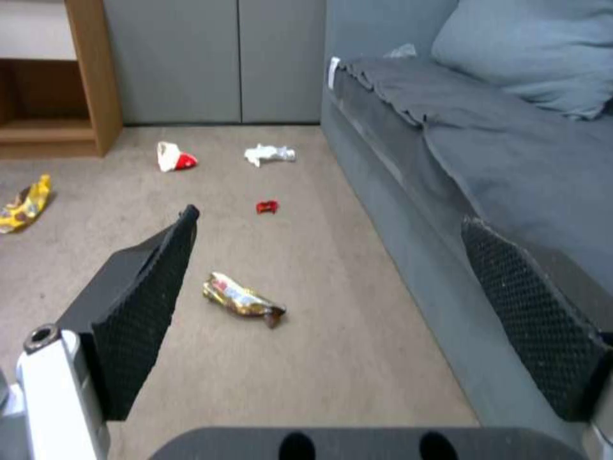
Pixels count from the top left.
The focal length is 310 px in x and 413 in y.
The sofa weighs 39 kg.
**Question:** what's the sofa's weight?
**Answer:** 39 kg

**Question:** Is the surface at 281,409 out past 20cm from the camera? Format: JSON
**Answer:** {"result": true}

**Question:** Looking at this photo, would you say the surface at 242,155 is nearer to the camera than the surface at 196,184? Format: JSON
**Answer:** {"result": false}

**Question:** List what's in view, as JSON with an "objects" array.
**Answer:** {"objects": ["gold wrapper", "yellow wrapper", "red and white crumpled item", "white crumpled item", "small red item", "sofa", "pillow", "wooden shelf unit", "grey panels", "gripper fingers"]}

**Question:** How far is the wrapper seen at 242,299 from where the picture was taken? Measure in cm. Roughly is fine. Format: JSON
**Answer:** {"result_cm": 68}

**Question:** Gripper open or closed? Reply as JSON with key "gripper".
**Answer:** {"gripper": "open"}

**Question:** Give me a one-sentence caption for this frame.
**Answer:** A gripper hovers over a beige floor littered with crumpled wrappers beside a grey-blue sofa.

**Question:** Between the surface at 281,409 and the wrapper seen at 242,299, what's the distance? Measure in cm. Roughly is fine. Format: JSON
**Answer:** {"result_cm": 21}

